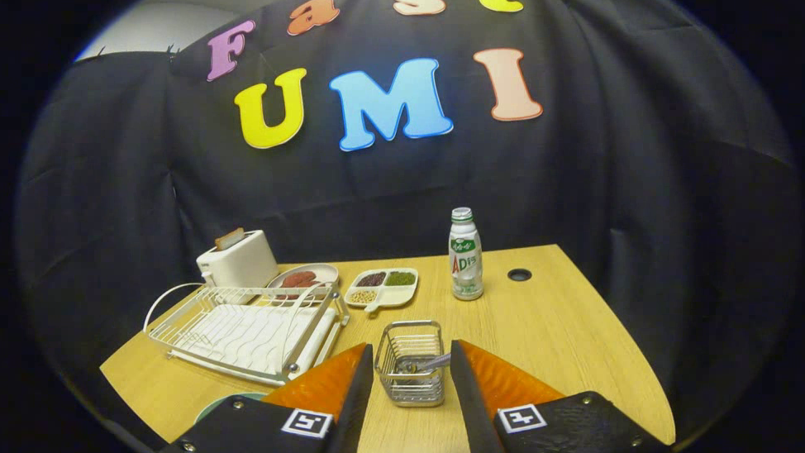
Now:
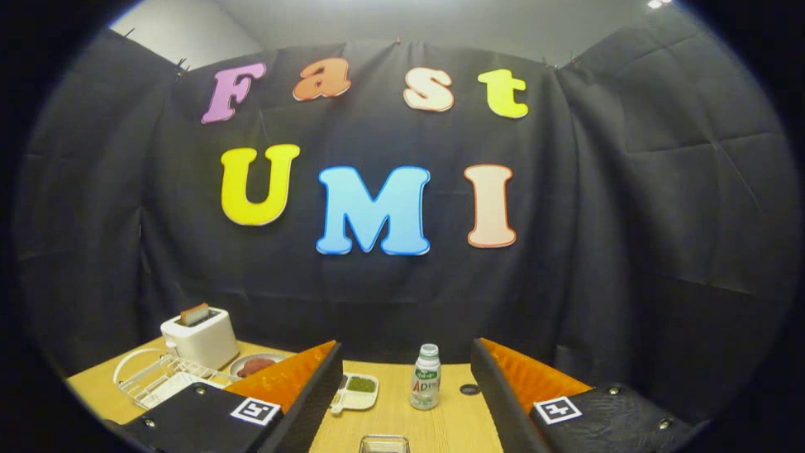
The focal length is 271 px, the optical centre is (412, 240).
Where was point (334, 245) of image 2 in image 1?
[357, 141]
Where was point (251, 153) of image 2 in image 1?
[261, 87]
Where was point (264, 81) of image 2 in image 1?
[256, 32]
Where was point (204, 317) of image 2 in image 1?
[239, 239]
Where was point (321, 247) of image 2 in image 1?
[344, 146]
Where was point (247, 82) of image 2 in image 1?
[241, 37]
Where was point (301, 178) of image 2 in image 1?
[313, 93]
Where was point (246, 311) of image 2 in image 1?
[285, 231]
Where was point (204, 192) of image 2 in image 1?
[225, 133]
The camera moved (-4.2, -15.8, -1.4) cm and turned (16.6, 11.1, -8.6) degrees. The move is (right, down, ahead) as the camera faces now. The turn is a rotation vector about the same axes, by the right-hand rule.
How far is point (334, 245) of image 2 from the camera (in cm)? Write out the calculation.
Same point in image 1: (357, 141)
Lens distortion: too large to triangulate
Estimated depth: about 80.4 cm
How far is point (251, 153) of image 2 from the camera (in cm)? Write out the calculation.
Same point in image 1: (261, 87)
Lens distortion: too large to triangulate
Estimated depth: about 76.7 cm
